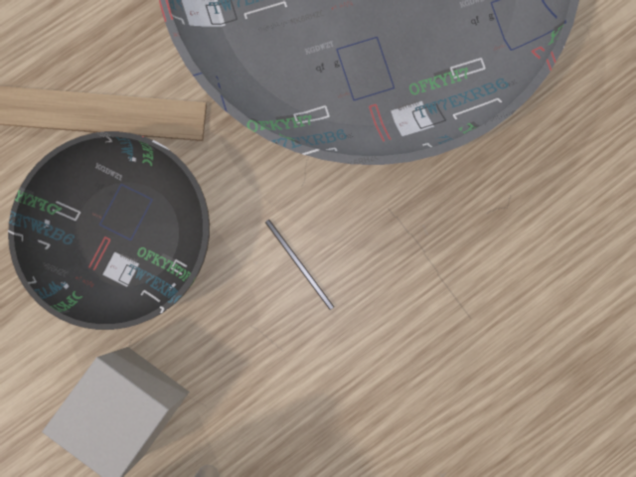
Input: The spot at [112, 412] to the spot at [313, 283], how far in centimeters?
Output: 10.8
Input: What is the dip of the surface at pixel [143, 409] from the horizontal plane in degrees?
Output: 0
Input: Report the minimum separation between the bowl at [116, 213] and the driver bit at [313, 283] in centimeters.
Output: 3.0
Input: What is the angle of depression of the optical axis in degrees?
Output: 85
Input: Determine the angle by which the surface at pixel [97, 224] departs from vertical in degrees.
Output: 90
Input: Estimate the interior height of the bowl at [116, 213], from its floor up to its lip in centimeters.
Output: 2.4
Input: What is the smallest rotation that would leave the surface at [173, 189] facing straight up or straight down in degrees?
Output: 36
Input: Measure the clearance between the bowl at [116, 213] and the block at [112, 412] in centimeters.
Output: 1.1
